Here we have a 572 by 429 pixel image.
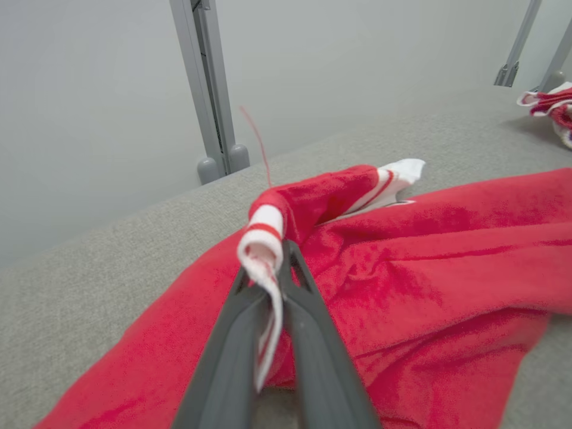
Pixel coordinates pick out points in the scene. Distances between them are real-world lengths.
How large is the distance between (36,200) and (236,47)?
397 millimetres

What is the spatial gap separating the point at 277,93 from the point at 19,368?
1.843 feet

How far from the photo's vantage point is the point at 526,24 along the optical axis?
833 mm

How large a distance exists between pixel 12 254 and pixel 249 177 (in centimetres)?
44.2

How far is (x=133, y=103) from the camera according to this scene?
44.2 centimetres

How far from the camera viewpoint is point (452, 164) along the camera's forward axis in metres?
0.276

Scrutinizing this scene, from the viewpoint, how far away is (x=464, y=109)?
0.385 m

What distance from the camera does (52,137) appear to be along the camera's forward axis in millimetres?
402

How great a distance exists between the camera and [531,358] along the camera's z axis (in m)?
0.138

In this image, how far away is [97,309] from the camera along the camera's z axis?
170mm

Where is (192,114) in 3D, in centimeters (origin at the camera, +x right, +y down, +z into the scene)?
(-16.1, -17.2, 50.9)

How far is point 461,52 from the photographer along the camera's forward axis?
828 millimetres

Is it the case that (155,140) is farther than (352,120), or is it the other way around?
(352,120)

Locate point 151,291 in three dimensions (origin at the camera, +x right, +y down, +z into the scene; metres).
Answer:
(-0.084, 0.048, 0.177)

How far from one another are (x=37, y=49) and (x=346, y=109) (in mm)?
579

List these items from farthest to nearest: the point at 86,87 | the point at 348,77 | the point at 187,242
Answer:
the point at 348,77 → the point at 86,87 → the point at 187,242

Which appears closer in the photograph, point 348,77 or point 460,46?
point 348,77

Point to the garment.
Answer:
[435,263]
